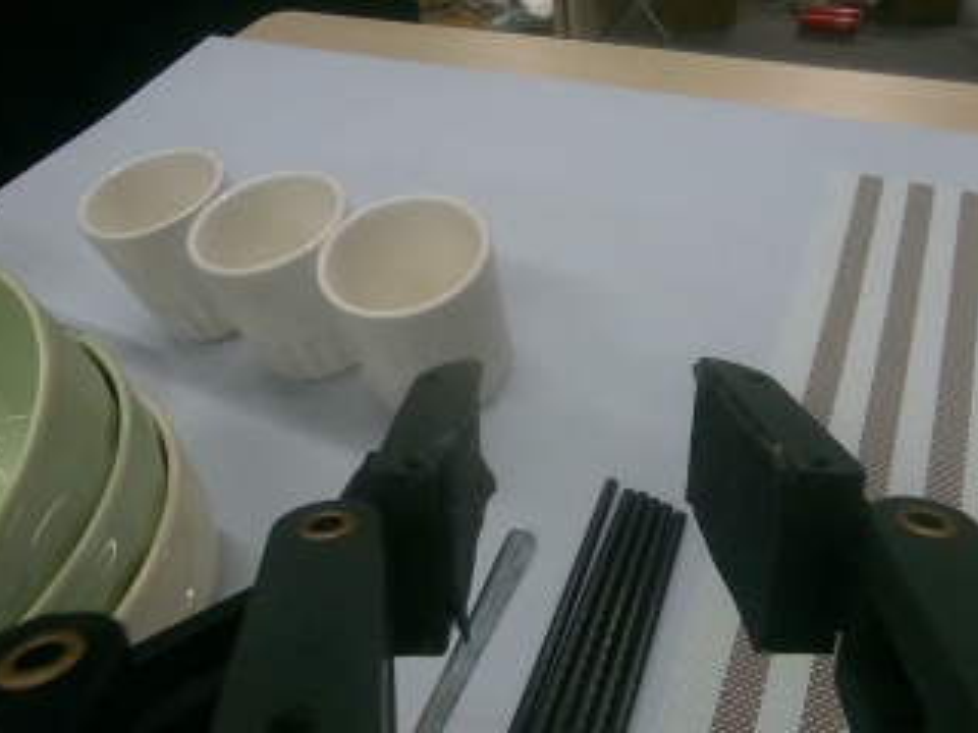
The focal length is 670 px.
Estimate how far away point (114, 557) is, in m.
0.163
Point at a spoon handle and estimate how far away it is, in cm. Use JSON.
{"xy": [484, 621], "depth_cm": 21.6}
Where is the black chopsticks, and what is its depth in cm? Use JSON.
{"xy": [609, 612], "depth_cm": 21.1}
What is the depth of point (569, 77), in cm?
45.7
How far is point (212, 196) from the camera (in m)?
0.271
